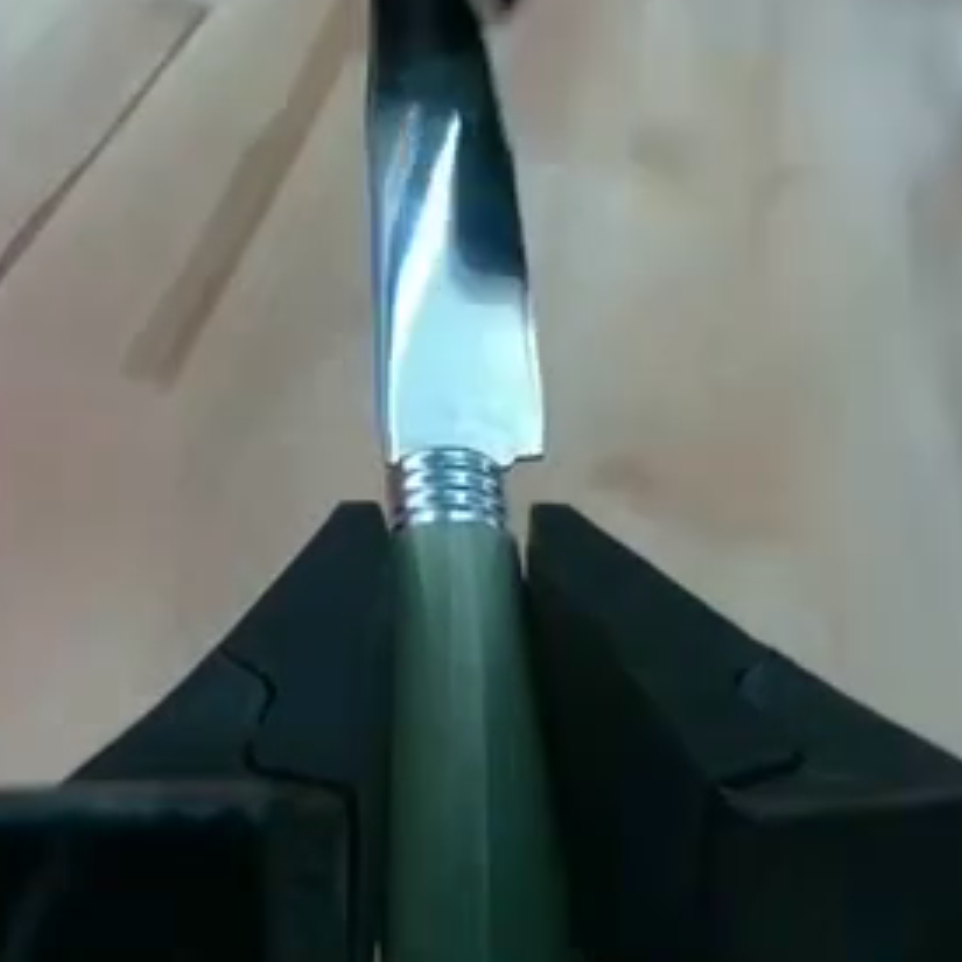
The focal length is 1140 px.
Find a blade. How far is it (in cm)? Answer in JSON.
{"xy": [456, 330], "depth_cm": 12.1}
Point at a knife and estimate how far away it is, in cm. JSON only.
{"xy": [477, 893], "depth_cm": 7.8}
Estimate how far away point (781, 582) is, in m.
0.231
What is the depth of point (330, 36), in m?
0.349
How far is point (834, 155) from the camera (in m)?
0.370
